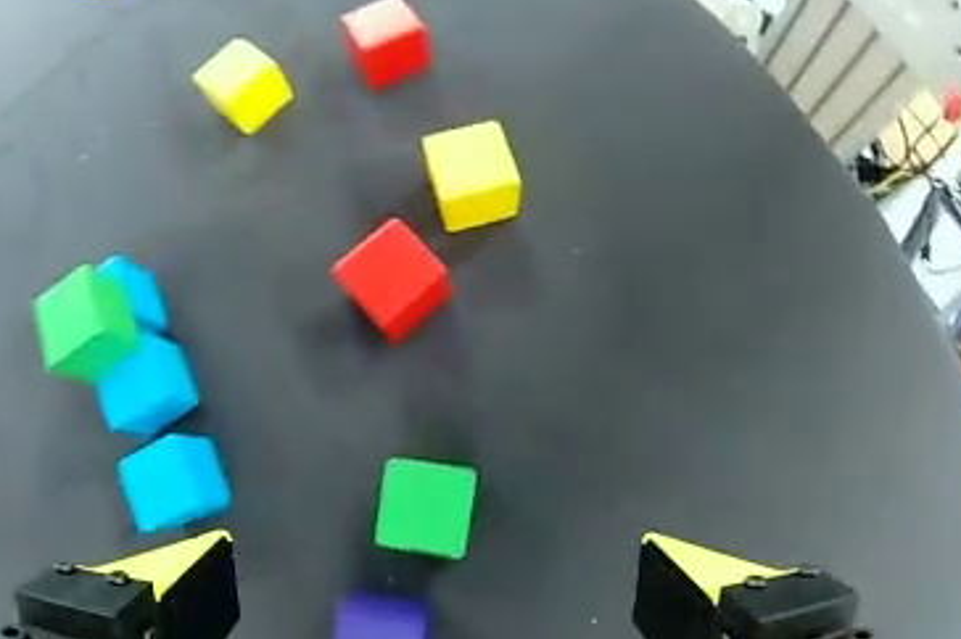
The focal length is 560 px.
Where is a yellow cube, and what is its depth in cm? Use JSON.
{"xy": [471, 162], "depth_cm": 20.4}
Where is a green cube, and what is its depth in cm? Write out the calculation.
Pixel: (423, 513)
Opposite edges: (381, 500), (470, 515)
Apparent size = sqrt((470 - 381)^2 + (515 - 500)^2) = 90 px
True size: about 3.0 cm
Depth = focal length * true size / apparent size = 560 * 3.0 / 90 = 18.7 cm
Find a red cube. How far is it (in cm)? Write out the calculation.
Pixel: (394, 275)
Opposite edges: (362, 307), (430, 248)
Apparent size = sqrt((430 - 362)^2 + (307 - 248)^2) = 90 px
True size: about 3.2 cm
Depth = focal length * true size / apparent size = 560 * 3.2 / 90 = 19.9 cm
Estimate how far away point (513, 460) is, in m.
0.21
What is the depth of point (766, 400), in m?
0.20
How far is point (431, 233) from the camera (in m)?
0.23
